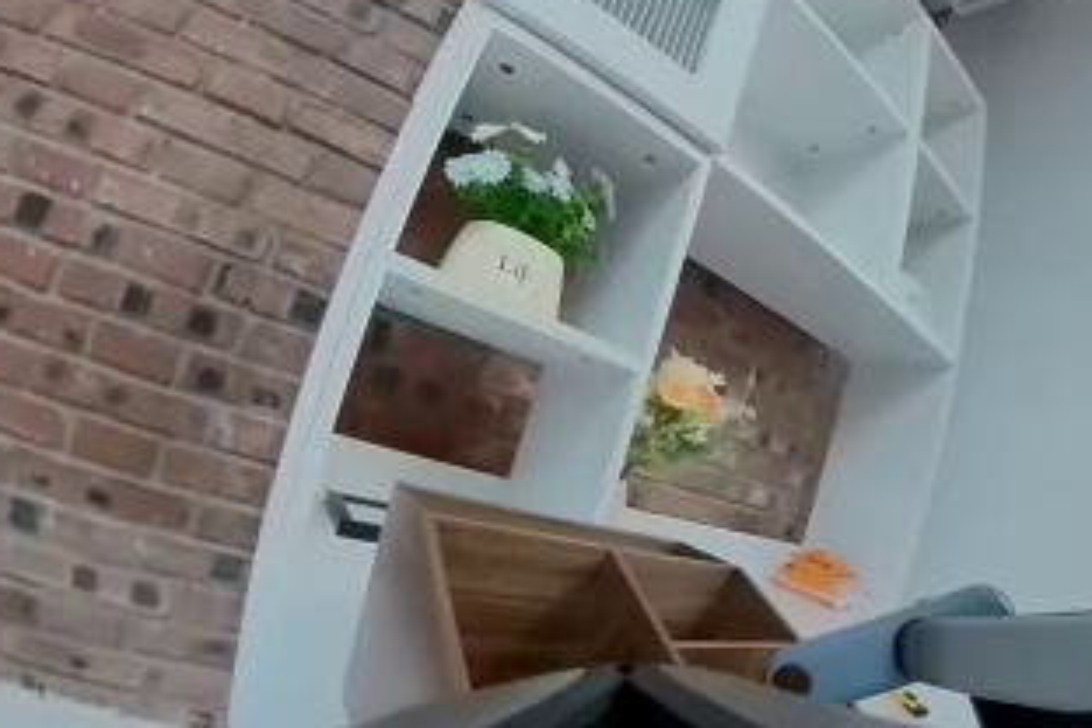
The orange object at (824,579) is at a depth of 927 millimeters.
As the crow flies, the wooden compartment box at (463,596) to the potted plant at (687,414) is 422 millimeters.
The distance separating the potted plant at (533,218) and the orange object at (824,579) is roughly 809 millimeters.
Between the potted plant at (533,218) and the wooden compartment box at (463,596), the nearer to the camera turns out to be the wooden compartment box.
